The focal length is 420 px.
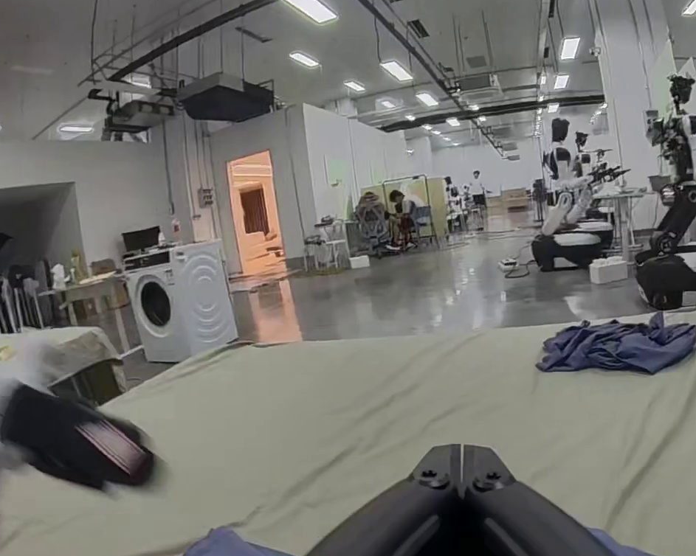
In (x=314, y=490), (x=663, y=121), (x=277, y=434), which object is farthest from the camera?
(x=663, y=121)

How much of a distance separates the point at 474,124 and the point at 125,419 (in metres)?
7.73

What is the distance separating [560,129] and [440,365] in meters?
3.72

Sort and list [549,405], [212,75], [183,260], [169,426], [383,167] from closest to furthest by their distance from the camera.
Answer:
[549,405]
[169,426]
[183,260]
[212,75]
[383,167]

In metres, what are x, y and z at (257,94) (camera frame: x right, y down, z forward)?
(-1.764, -3.251, 7.170)

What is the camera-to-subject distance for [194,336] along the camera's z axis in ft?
9.91

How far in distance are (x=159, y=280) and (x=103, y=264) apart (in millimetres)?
4804

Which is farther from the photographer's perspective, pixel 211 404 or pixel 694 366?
pixel 211 404

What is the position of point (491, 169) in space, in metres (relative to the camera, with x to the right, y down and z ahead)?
(2.620, -2.071, 7.381)

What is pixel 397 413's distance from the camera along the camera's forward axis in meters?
0.77

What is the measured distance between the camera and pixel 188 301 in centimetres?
300.1

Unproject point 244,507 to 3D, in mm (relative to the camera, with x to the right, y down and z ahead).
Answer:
(-168, 329, 557)

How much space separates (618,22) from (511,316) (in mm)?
5219

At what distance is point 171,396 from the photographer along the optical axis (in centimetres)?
109.6

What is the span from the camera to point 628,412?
55.3 cm

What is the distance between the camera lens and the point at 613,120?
497.1 cm

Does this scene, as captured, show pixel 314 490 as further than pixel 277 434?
No

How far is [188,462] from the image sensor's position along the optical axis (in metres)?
0.72

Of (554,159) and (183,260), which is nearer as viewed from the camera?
(183,260)

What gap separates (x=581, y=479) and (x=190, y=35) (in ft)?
20.50

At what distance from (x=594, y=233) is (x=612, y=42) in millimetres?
3385

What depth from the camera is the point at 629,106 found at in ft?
15.60

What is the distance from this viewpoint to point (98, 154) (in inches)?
260.56
